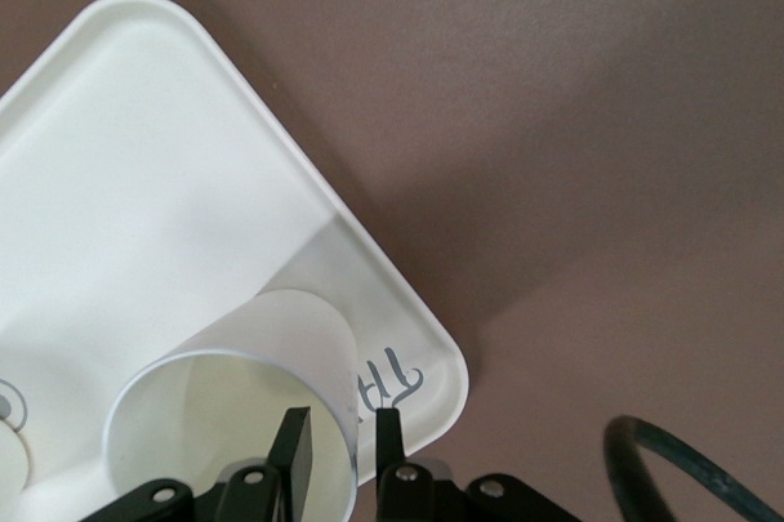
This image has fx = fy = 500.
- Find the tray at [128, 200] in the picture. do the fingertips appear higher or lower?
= lower
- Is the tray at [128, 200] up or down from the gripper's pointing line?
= up
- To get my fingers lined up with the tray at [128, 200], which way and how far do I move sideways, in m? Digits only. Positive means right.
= -0.093
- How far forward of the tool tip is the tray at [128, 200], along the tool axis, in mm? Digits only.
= 57
